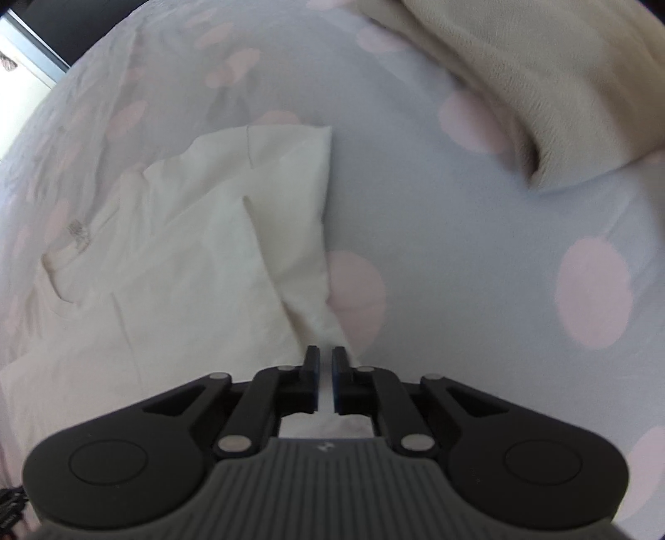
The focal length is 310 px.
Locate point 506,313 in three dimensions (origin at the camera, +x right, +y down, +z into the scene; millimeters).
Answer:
(104, 19, 161)

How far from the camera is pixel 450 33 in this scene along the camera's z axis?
0.161 m

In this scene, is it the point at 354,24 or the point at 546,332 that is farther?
the point at 354,24

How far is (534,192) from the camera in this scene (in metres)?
0.173

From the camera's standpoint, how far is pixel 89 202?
0.294 metres

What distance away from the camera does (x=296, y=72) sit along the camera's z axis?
0.256 m

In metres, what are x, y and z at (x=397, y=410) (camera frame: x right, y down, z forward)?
(0.017, 0.032, 0.071)

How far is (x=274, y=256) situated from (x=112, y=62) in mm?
753

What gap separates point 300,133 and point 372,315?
154 mm

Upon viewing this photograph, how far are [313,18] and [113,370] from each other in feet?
1.457

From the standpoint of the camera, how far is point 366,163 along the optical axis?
0.208 m

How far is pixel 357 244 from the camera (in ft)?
0.637

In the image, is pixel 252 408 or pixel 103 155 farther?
pixel 103 155

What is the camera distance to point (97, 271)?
25.3 cm

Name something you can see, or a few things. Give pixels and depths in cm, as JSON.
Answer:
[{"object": "beige blanket", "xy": [560, 83], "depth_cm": 13.4}]

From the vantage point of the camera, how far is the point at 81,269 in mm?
263

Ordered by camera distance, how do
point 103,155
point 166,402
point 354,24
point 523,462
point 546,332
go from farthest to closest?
point 103,155, point 354,24, point 546,332, point 166,402, point 523,462

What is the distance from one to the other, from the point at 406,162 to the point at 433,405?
0.565 ft
